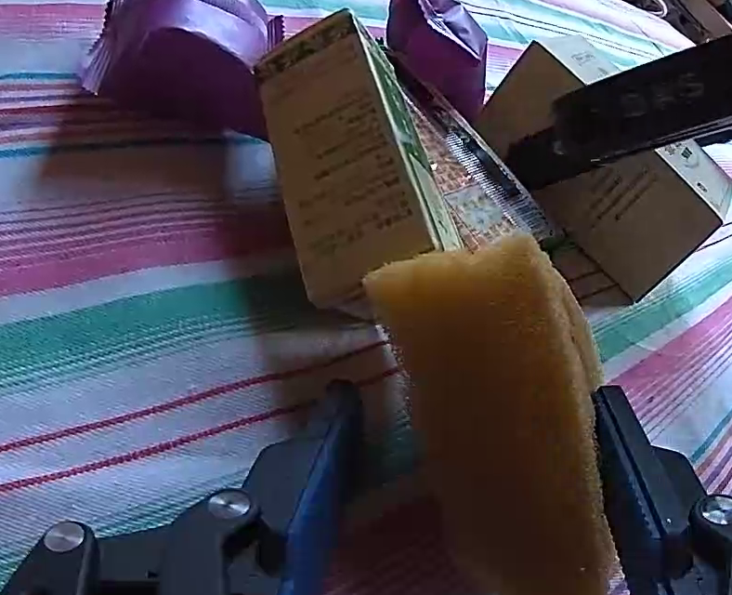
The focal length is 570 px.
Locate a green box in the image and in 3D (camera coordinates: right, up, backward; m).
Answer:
(352,165), at (-0.003, 0.029, -0.126)

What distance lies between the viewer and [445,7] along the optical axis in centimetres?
18.6

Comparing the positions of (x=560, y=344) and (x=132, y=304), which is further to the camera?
(x=132, y=304)

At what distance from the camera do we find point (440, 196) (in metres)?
0.136

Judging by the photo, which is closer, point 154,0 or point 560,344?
point 560,344

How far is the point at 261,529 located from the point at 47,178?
0.334ft

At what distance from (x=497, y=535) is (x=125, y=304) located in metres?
0.090

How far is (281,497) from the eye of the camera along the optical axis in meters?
0.082

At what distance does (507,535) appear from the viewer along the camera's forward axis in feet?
0.318

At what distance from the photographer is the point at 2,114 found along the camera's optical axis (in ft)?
0.417

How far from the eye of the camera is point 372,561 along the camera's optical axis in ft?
0.364

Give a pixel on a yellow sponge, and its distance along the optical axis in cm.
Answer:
(501, 425), 9.5 cm

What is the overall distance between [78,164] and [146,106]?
2.7 centimetres

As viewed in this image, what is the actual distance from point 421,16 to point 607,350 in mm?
133

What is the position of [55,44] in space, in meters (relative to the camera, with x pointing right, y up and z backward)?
(-0.102, 0.075, -0.148)

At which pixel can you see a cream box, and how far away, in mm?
(621, 192), 184 mm

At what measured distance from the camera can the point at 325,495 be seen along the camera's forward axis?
0.088 m

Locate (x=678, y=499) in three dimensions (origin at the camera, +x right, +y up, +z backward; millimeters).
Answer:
(47, -33, -76)

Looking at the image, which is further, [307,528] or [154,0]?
[154,0]

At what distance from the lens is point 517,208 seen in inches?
6.72
